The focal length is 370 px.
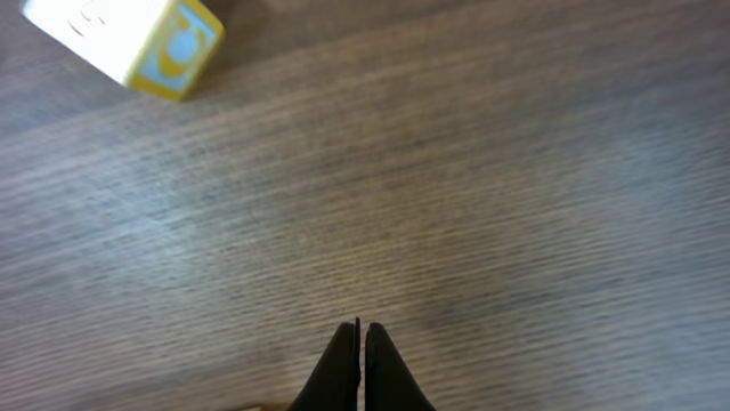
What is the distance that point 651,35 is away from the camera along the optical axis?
116mm

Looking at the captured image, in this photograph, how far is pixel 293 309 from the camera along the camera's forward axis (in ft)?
0.421

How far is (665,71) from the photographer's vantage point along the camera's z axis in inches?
4.58

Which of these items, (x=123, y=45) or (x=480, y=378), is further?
(x=480, y=378)

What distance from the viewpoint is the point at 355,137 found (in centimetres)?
12.2

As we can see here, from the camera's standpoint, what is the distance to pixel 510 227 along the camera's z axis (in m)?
0.123

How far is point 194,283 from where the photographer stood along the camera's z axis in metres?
0.129

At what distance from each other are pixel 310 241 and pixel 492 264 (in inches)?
2.43

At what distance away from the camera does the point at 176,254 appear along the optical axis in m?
0.128

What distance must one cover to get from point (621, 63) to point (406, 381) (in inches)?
4.68

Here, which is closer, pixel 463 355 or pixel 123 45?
pixel 123 45

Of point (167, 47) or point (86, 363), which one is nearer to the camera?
point (167, 47)

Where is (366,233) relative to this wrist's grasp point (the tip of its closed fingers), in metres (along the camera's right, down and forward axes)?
(0.002, -0.025, 0.030)

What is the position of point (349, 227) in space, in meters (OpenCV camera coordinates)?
(-0.004, 0.008, 0.125)

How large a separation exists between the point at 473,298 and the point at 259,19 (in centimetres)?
11.7

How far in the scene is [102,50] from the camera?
92 mm

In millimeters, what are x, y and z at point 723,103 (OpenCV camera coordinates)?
(115, -32, 117)

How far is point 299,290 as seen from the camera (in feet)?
0.419

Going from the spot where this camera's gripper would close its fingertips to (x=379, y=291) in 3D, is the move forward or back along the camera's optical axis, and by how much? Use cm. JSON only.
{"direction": "forward", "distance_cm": 3.2}

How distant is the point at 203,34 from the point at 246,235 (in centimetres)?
6.4

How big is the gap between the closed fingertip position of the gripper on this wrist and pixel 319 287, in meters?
0.036

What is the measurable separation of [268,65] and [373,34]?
36 millimetres

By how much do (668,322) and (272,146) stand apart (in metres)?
0.146

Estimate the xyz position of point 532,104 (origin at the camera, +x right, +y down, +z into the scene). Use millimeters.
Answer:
(55, -32, 119)

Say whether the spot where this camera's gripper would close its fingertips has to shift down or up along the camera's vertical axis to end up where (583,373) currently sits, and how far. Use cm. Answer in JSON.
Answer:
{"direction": "down", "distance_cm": 2.4}
